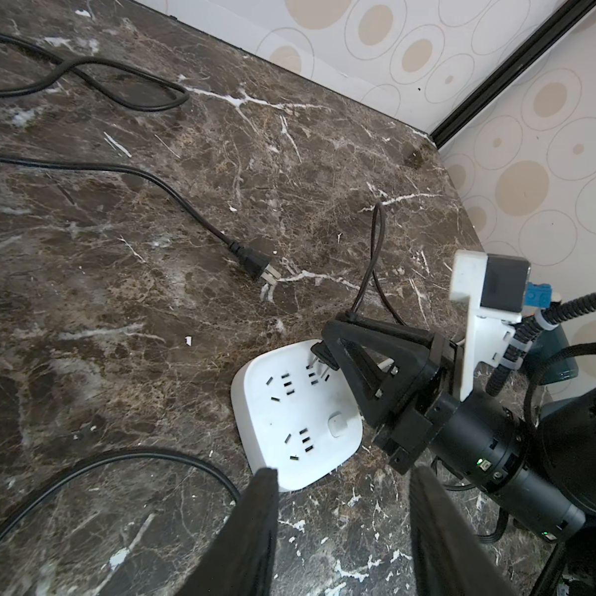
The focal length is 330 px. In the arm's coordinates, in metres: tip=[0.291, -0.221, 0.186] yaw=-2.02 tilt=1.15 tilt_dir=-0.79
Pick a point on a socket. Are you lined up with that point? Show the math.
Socket: at (316, 369)
Where the gripper would land, going straight down: (176, 508)
Gap right in the picture ~ 0.082 m
Gap up in the picture ~ 0.096 m
Picture right, in the arm's axes = (cos(yaw), sin(yaw)) = (cos(-2.02), sin(-2.02)) = (-0.434, -0.901)
Picture up, in the arm's axes = (-sin(yaw), cos(yaw)) = (0.901, -0.434)
Move = gap right * picture right + gap up * picture up = 0.082 * (-0.434, -0.901) + 0.096 * (0.901, -0.434) = (0.051, -0.116) m
New position = tip + move = (0.291, -0.221) + (0.051, -0.116) = (0.342, -0.337) m
Distance to move = sqrt(0.051**2 + (-0.116)**2) = 0.127 m
Lined up (within 0.02 m)? 0.127 >= 0.02, so no
